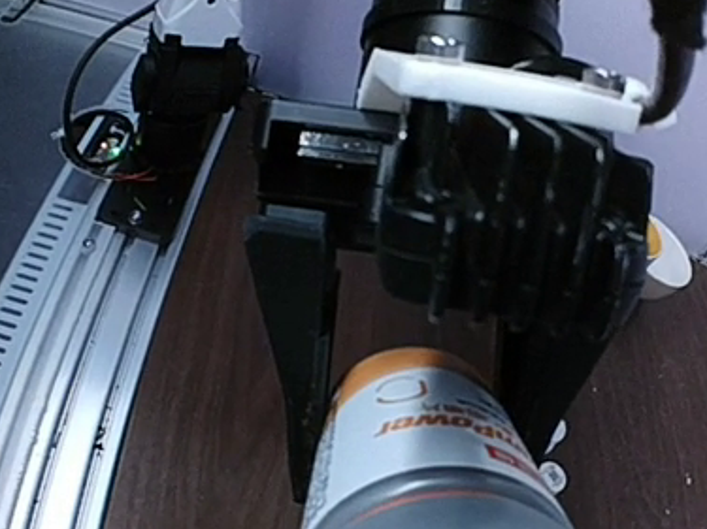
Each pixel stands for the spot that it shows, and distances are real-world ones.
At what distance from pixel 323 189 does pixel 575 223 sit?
8.9 cm

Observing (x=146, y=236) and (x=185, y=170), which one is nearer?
(x=146, y=236)

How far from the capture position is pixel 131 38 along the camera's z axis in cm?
68.2

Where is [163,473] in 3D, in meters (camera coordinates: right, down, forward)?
(-0.132, 0.139, 0.407)

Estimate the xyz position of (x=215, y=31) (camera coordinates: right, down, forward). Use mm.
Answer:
(-106, -176, 456)

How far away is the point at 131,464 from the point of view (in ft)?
1.32

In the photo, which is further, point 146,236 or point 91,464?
point 146,236

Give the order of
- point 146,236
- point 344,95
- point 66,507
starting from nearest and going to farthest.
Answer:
1. point 66,507
2. point 146,236
3. point 344,95

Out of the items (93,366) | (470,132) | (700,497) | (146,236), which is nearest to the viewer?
(470,132)

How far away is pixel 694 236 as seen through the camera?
87.3cm

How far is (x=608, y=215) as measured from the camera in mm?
73

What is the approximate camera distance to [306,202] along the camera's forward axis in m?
0.15

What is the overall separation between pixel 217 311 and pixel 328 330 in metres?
0.36

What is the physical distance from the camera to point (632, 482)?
534 mm

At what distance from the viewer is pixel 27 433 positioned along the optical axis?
386mm

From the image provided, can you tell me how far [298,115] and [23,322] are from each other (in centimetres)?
37.4

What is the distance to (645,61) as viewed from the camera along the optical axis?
2.229ft

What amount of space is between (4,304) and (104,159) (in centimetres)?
18.0

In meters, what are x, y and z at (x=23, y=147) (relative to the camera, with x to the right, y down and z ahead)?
(-0.305, -0.110, 0.533)

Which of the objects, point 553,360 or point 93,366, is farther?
point 93,366

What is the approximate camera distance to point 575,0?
0.64m

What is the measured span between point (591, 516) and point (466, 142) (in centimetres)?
51.7

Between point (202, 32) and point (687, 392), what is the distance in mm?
613
